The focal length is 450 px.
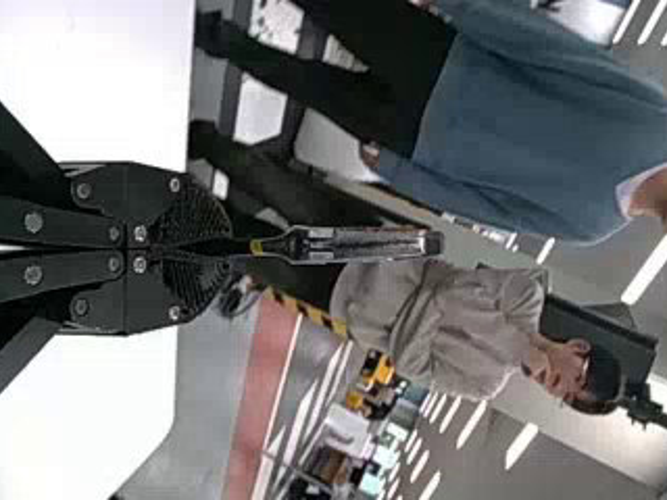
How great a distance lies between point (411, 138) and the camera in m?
1.221

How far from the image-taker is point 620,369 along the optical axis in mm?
1176

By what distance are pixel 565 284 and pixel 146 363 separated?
2.723m

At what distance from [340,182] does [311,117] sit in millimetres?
539

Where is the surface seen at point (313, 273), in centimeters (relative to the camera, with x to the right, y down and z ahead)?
(-5.9, 7.5, 142.6)

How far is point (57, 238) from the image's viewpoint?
0.122 metres

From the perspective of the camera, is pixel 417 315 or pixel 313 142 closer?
pixel 417 315

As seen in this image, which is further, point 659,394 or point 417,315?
point 659,394

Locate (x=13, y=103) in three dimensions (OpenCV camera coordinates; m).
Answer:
(-0.229, -0.106, 0.342)

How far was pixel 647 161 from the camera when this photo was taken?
105.7 centimetres

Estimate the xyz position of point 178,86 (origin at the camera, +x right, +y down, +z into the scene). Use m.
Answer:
(-0.159, -0.169, 0.477)

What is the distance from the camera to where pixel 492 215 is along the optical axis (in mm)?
1251

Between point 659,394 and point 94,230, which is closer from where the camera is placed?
point 94,230

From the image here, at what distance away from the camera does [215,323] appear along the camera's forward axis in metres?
2.658

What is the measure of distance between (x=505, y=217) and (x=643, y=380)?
2.957 feet

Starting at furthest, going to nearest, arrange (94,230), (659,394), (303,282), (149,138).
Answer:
(659,394) → (303,282) → (149,138) → (94,230)

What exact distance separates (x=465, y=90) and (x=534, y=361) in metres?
0.764

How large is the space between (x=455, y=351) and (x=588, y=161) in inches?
24.00

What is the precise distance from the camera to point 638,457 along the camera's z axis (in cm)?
234.8

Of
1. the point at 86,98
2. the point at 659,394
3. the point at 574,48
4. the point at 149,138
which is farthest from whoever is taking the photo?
the point at 659,394

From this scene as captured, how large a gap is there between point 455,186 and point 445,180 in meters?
0.034

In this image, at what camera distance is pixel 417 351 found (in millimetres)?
1253

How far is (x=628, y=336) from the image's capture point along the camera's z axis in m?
1.559
